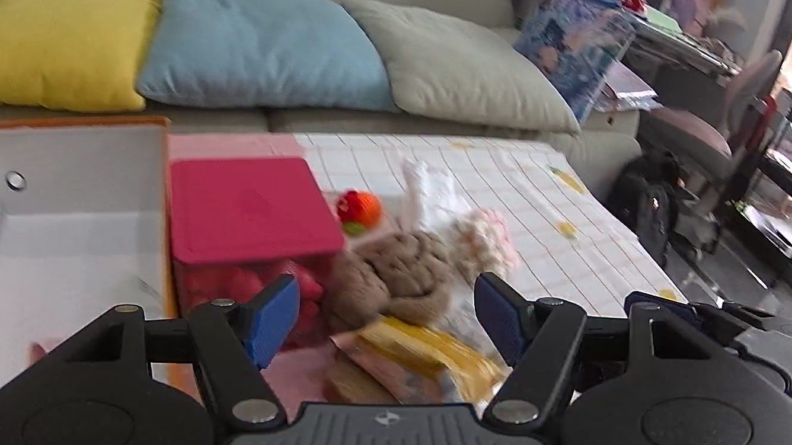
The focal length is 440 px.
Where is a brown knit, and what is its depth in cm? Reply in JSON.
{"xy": [390, 276], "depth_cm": 36.1}
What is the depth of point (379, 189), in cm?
58.7
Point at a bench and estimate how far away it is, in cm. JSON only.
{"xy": [592, 231], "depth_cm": 62.9}
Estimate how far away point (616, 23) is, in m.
0.94
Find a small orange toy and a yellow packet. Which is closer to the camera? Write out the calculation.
Small orange toy: pixel (361, 208), depth ~ 47.7 cm
Yellow packet: pixel (420, 347), depth ~ 29.4 cm
Comparison: 29.4 < 47.7
Closer to the camera: yellow packet
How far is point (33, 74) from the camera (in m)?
0.48
